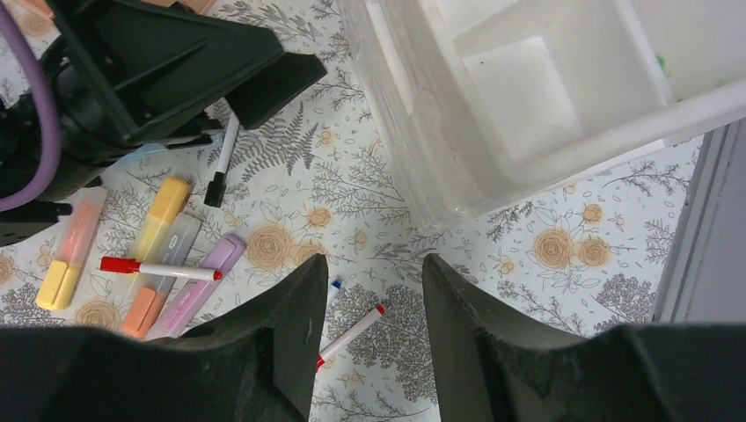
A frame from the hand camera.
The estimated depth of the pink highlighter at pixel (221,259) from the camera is 345 mm.
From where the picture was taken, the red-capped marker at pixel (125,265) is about 331 mm away.
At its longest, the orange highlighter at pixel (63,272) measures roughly 115 mm.
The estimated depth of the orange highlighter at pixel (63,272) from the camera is 338 mm.
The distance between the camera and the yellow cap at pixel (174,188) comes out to 352 mm.
